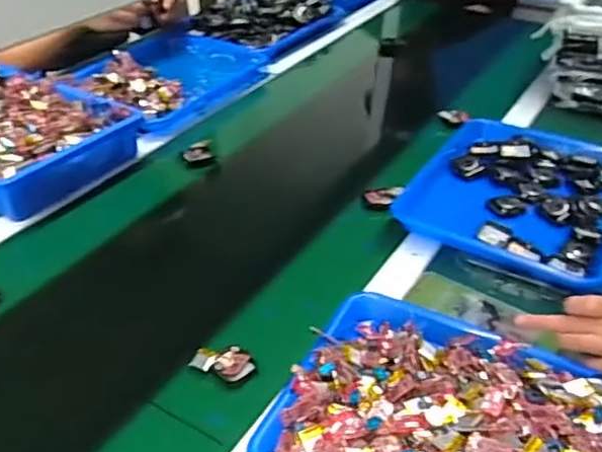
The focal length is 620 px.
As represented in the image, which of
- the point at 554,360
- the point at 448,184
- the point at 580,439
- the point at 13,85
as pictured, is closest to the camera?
the point at 580,439

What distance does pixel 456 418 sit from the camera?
0.49 meters

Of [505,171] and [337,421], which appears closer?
[337,421]

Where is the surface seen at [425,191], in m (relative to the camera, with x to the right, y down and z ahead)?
(0.150, -0.037, 0.771)

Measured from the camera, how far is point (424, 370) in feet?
1.76

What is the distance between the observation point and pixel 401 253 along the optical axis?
2.433 ft

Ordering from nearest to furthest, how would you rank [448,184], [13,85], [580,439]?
[580,439]
[448,184]
[13,85]

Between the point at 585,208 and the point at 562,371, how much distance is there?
0.29 m

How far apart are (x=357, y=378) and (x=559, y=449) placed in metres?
0.17

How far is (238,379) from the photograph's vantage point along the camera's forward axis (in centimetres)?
55.4

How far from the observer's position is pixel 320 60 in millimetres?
1374

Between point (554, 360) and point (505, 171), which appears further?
point (505, 171)

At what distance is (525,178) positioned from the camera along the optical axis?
86.2 cm

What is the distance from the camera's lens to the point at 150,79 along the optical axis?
1004mm

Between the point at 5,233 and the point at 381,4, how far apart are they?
1.12m

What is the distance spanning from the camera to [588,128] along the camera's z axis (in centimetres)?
112.2

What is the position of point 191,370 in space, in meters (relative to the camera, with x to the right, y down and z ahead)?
(-0.104, 0.139, 0.565)

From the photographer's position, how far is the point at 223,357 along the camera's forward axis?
571 millimetres

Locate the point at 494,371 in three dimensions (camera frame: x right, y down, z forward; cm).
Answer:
(16.6, 12.7, 52.6)

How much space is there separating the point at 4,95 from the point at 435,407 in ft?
2.48

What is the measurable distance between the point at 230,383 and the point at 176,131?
50.5 centimetres

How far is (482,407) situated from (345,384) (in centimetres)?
11.3

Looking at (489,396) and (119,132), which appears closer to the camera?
(489,396)
